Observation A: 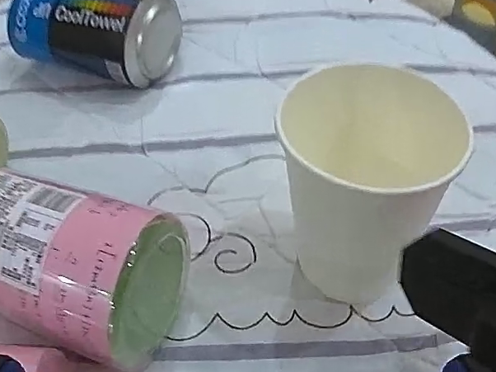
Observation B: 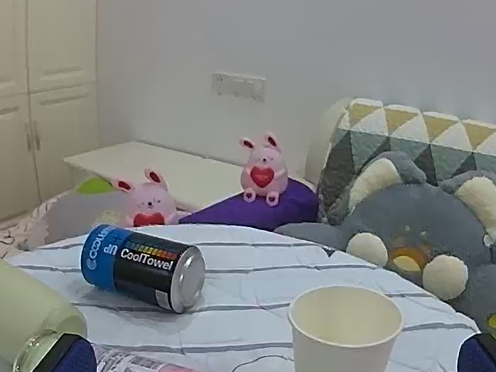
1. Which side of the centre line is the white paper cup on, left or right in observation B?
Right.
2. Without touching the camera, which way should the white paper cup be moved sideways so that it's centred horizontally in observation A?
Left.
